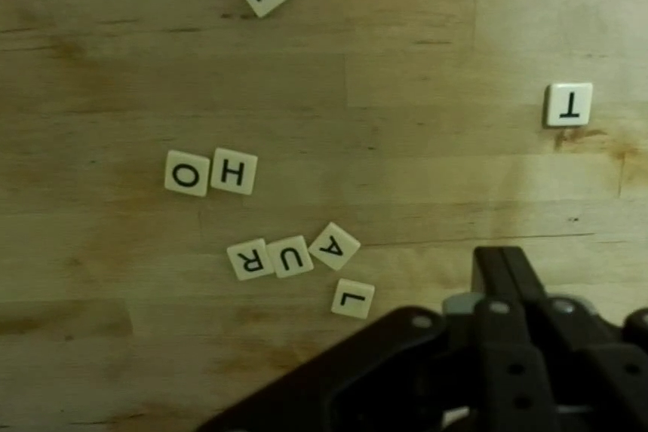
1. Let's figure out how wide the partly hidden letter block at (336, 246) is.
0.019 meters
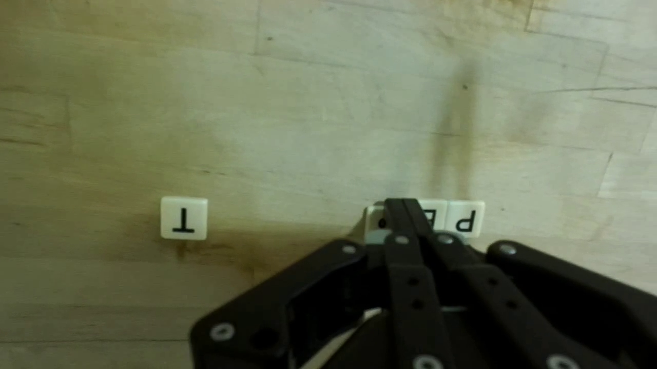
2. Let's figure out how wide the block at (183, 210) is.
0.019 meters
